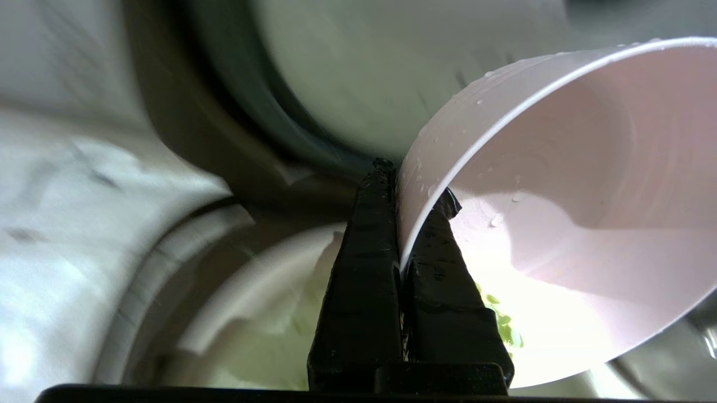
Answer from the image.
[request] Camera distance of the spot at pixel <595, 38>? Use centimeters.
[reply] 38.5 centimeters
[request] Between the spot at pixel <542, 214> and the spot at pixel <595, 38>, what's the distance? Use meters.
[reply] 0.326 meters
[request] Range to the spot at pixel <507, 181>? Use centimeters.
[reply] 16.6 centimeters
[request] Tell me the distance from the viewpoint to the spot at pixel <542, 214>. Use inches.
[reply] 6.7 inches
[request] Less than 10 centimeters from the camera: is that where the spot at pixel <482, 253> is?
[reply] Nope
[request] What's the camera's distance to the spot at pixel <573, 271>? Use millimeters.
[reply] 172 millimeters
